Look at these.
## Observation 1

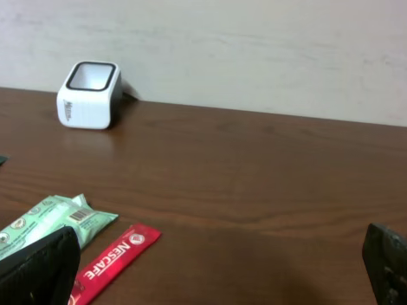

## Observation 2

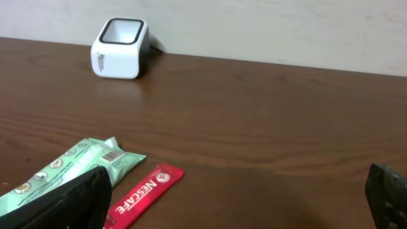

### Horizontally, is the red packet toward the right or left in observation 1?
Left

